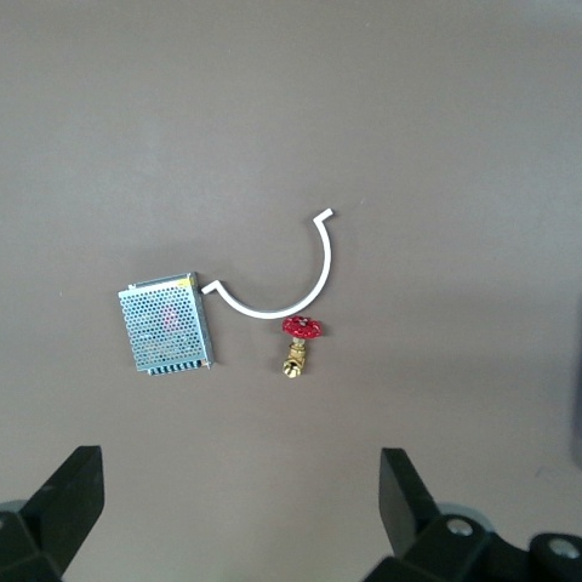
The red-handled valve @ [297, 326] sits 0.437 m from the gripper's fingertips.
